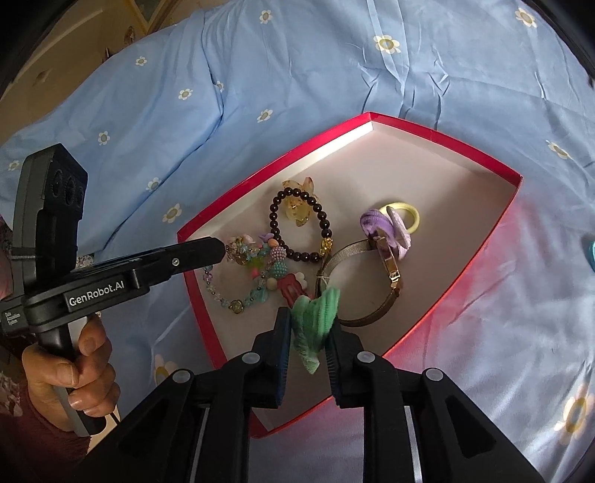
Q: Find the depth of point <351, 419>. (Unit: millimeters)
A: 103 mm
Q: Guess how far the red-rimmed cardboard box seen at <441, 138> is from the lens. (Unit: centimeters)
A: 19.0 cm
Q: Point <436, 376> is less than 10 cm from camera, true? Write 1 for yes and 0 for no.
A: 1
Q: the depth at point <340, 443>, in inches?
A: 3.8 in
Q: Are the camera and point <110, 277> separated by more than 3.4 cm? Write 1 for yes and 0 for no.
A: 1
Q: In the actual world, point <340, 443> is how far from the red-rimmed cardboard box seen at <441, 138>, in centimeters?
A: 28.3 cm
